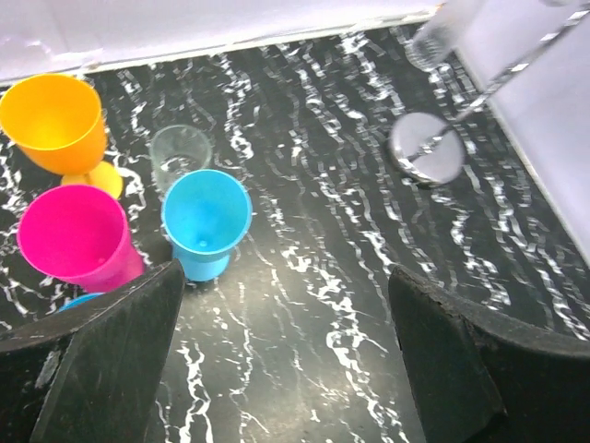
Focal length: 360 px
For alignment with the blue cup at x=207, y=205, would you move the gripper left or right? Left
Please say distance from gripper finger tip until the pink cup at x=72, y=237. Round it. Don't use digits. Thirty-one centimetres
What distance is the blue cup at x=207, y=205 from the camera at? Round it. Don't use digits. Forty centimetres
